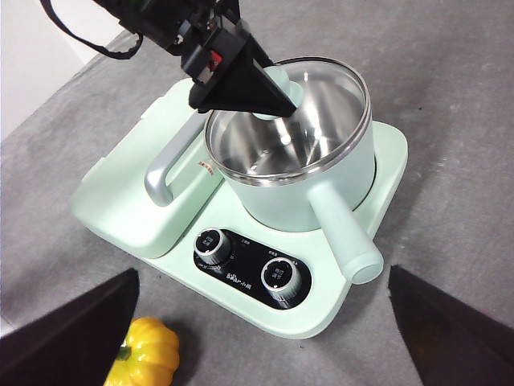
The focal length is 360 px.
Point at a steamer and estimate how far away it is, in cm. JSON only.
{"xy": [321, 194], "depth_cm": 29.8}
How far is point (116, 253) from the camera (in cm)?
49.6
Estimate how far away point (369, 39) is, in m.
0.602
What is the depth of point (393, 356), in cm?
32.1
